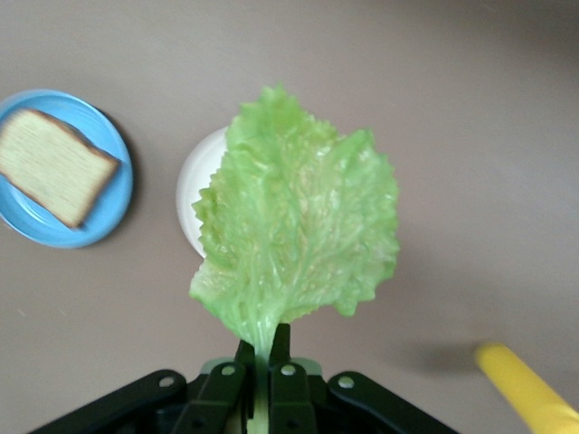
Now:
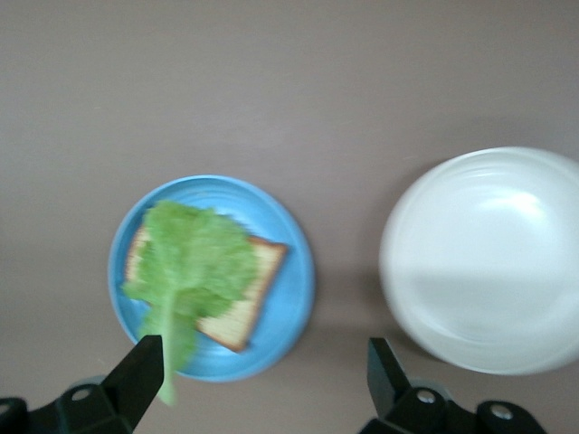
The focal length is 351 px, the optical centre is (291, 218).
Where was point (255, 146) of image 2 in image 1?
[91, 71]
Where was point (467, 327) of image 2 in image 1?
hidden
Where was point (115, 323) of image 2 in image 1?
out of view
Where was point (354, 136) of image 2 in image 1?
[163, 82]
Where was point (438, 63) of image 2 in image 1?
[231, 44]
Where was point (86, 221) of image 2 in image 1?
out of view
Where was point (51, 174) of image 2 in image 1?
out of view
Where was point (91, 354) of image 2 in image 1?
out of view
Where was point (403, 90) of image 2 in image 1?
[203, 58]
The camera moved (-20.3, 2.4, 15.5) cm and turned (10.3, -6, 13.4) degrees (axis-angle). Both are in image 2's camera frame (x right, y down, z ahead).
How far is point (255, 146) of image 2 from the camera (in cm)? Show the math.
Same point in image 1: (91, 71)
Lens distortion: small
Without the rotation = (91, 71) rotated by (-10.3, 6, -13.4) degrees = (126, 186)
Parallax in x = 126 - 255 = -129 px
Pixels from centre = 126 - 291 = -165 px
Depth = (focal length × move right - pixels from centre × move ahead) / parallax = (351 × (-20.3) - (-165) × 15.5) / (-129) = (-7125.3 - (-2557.5)) / (-129) = -4567.8 / (-129) = 35.4 cm
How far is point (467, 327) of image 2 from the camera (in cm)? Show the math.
Same point in image 1: hidden, so can't triangulate
Depth ≈ 31.2 cm
